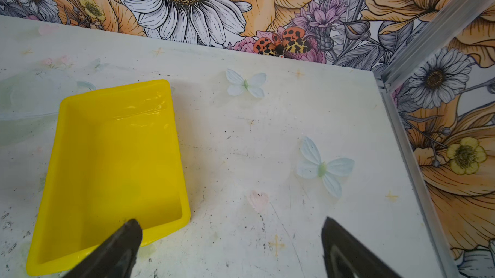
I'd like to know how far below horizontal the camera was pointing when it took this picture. 62 degrees
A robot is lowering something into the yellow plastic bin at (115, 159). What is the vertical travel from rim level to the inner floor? 72 mm
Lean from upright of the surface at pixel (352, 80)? 90 degrees
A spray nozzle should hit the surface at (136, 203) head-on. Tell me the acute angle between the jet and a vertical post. 1 degree
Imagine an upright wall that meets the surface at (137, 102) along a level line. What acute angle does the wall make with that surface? 1 degree
